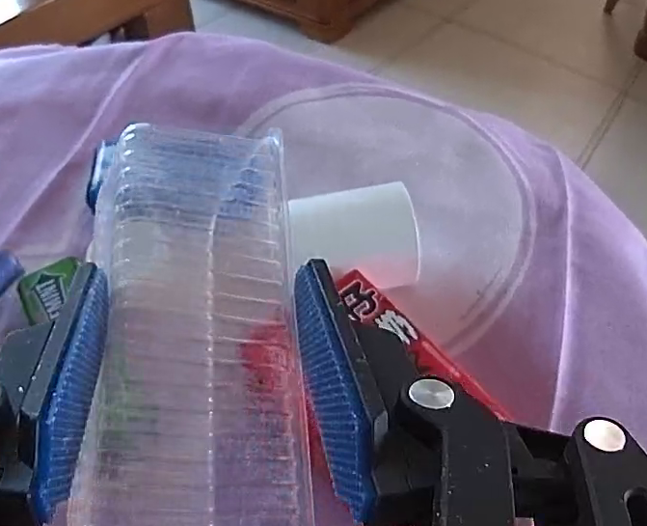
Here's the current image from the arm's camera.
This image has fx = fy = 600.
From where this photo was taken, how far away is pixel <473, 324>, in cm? 22.0 cm
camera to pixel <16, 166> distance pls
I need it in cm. 28.7 cm
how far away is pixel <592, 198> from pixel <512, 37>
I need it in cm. 160.0 cm
